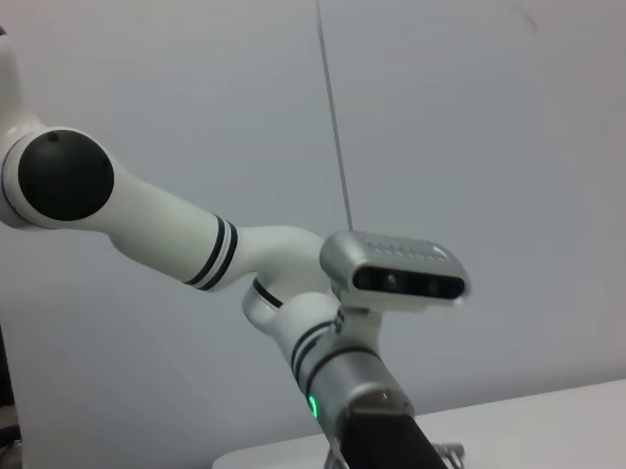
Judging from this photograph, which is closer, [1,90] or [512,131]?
[1,90]

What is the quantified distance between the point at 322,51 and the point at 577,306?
43.4cm

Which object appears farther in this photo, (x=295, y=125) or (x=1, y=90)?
(x=295, y=125)

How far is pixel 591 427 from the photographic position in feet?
2.485

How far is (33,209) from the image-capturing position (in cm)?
46.6

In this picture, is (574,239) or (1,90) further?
(574,239)

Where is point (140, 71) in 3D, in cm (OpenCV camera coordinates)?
(-19.2, -18.2, 82.0)

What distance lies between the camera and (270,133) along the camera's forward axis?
2.764 ft

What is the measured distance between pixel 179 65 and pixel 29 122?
0.365m

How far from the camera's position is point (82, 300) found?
836 millimetres

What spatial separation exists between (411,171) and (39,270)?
0.438 metres

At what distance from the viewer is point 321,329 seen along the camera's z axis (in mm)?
543

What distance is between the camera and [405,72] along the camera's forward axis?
0.854m

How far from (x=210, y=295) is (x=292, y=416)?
173 mm

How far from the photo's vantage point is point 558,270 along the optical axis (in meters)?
0.894

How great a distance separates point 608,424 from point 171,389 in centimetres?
47.3

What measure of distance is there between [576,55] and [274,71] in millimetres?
360

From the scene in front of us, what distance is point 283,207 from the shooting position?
2.799 feet

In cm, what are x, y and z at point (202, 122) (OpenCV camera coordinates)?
(-12.5, -12.8, 83.3)

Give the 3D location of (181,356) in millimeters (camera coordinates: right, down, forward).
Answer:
(-151, 141, 853)

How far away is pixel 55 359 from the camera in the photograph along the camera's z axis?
33.01 inches
